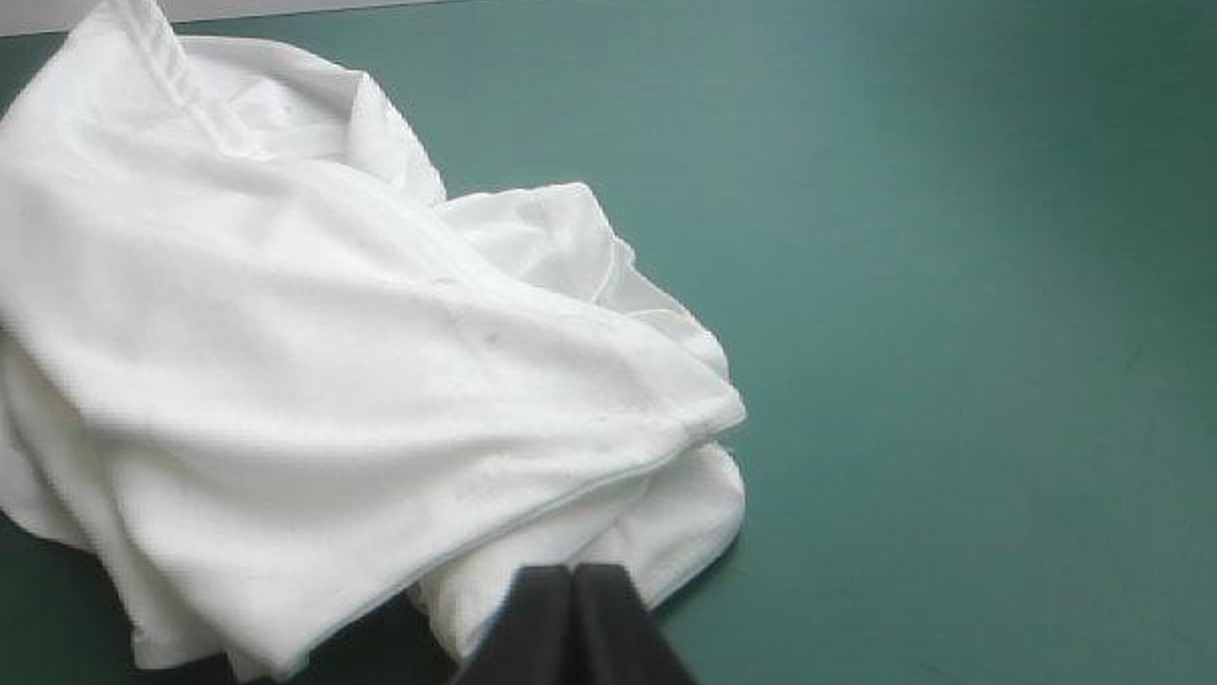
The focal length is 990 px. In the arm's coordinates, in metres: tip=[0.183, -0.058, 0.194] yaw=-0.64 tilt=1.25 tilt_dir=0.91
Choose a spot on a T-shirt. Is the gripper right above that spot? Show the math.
T-shirt: pixel (318, 362)
Where the gripper would land: below the picture
Error right in the picture ≈ -0.071 m
Error up in the picture ≈ 0.157 m
Picture right, in the arm's axes = (cos(yaw), sin(yaw)) = (cos(-0.64), sin(-0.64)) = (0.802, -0.597)
Picture up, in the arm's axes = (-sin(yaw), cos(yaw)) = (0.597, 0.802)
Move = error right · picture right + error up · picture up = -0.071 · (0.802, -0.597) + 0.157 · (0.597, 0.802) = (0.037, 0.168) m
Target = tip + move = (0.183, -0.058) + (0.037, 0.168) = (0.220, 0.110) m
Distance to move = √(0.037² + 0.168²) = 0.172 m
Lined up (within 0.02 m)? 0.172 ≥ 0.02, so no
